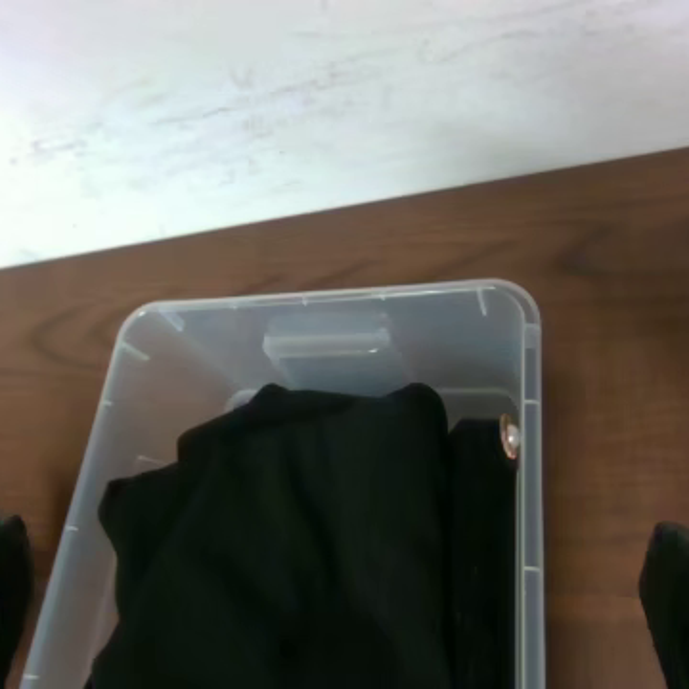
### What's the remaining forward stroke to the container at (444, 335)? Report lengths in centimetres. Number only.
29

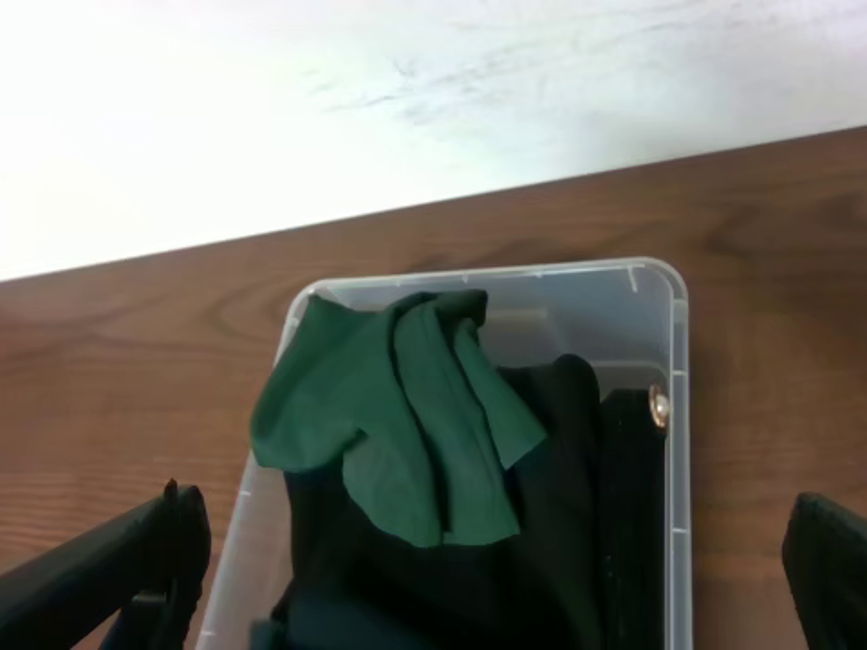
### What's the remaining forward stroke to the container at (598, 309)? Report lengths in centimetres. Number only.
29

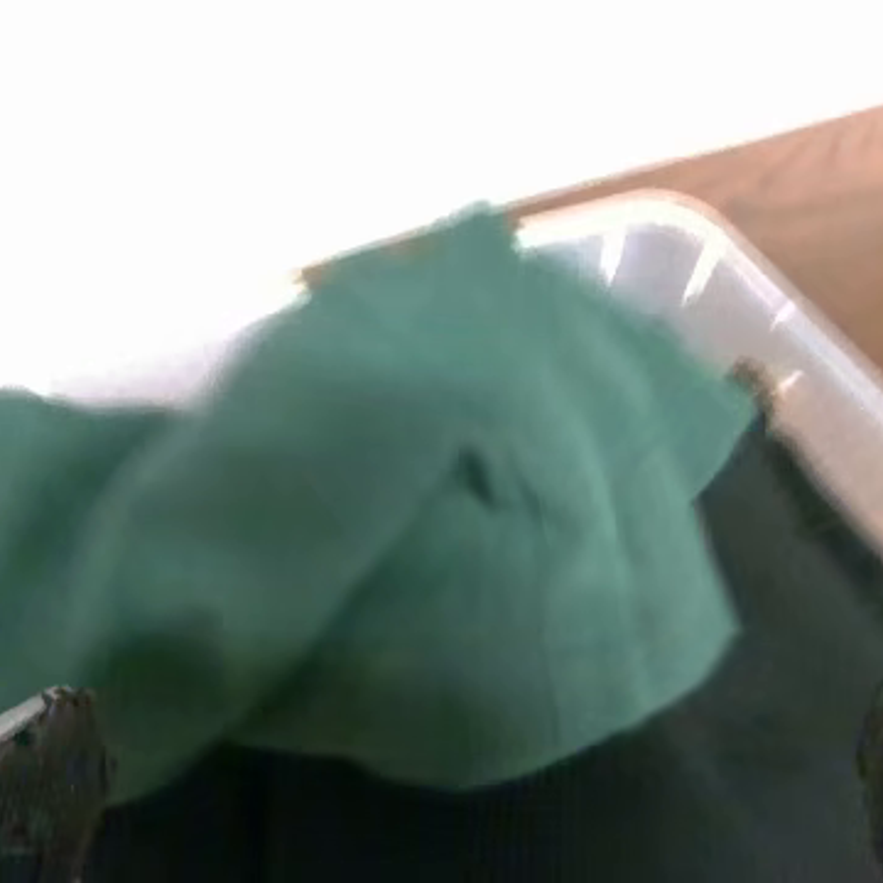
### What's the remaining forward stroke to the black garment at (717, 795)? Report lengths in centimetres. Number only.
6

